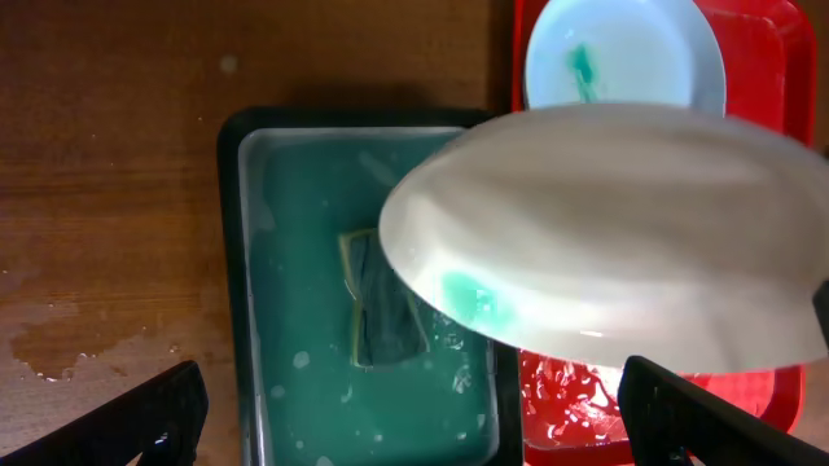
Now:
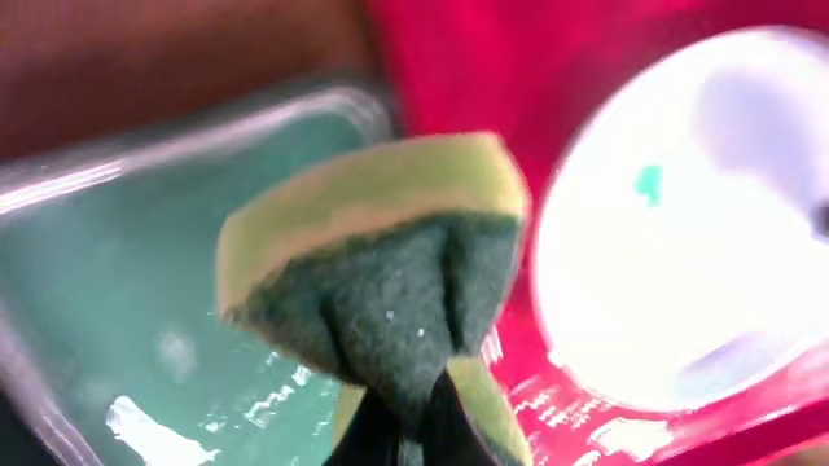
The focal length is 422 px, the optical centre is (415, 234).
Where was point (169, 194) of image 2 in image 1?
[380, 159]
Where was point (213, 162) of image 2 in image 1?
[408, 150]
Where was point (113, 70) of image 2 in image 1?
[374, 93]
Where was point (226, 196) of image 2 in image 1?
[408, 169]
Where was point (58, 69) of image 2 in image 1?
[350, 84]
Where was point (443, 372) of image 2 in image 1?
moved
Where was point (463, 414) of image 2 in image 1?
on the gripper
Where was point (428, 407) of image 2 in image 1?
on the gripper
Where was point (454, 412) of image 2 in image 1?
on the gripper
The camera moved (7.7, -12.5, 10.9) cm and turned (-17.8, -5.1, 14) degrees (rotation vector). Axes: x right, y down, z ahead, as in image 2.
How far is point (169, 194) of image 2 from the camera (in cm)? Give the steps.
Same point in image 1: (380, 159)
Lens distortion: small
Corrected for the turn = (380, 159) rotated by (17.8, 5.1, -14) degrees = (380, 21)
Parallax in x = 380 - 169 = 211 px
Pixels from centre = 380 - 415 = -35 px
Depth = (focal length * move right - pixels from centre * move ahead) / parallax = (422 * 7.7 - (-35) * 10.9) / 211 = (3249.4 - (-381.5)) / 211 = 3630.9 / 211 = 17.2 cm
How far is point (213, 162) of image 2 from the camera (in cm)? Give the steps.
Same point in image 1: (408, 150)
Lens distortion: small
Corrected for the turn = (408, 150) rotated by (17.8, 5.1, -14) degrees = (407, 1)
Parallax in x = 407 - 213 = 194 px
Pixels from centre = 407 - 415 = -8 px
Depth = (focal length * move right - pixels from centre * move ahead) / parallax = (422 * 7.7 - (-8) * 10.9) / 194 = (3249.4 - (-87.2)) / 194 = 3336.6 / 194 = 17.2 cm
